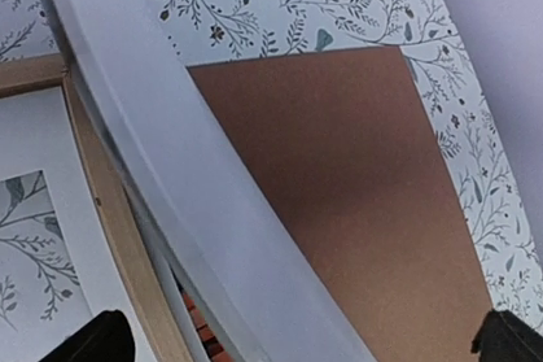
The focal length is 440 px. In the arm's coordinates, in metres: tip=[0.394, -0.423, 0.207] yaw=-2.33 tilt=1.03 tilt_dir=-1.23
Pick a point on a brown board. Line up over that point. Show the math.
Brown board: at (329, 129)
Spot straight below the gripper: (113, 308)
Error right in the image ~ 0.173 m
Error up in the image ~ 0.162 m
Image right, in the arm's axes = (cos(yaw), sin(yaw)) = (cos(-2.33), sin(-2.33)) = (-0.688, -0.725)
Image up, in the arm's axes = (-sin(yaw), cos(yaw)) = (0.725, -0.688)
Move = error right * image right + error up * image up = 0.173 * (-0.688, -0.725) + 0.162 * (0.725, -0.688) = (-0.002, -0.237) m
Target = tip + move = (0.394, -0.423) + (-0.002, -0.237) = (0.392, -0.660) m
Length of the move = sqrt((-0.002)**2 + (-0.237)**2) = 0.237 m
Already lined up (within 0.02 m)? 0.237 >= 0.02, so no
